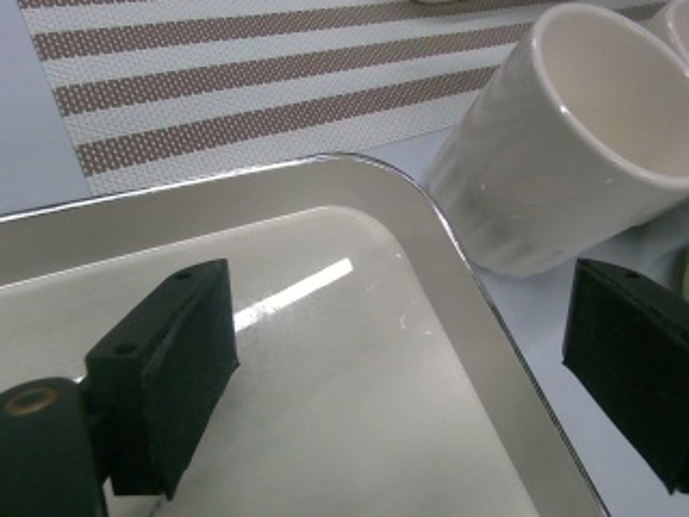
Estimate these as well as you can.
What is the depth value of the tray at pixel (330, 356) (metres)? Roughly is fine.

0.14 metres.

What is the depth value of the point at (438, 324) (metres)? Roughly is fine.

0.15 metres.

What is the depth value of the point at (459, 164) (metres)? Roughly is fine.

0.15 metres.

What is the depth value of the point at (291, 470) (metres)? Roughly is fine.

0.12 metres.

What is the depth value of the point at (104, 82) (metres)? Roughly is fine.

0.15 metres.

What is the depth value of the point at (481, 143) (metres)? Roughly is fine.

0.14 metres.

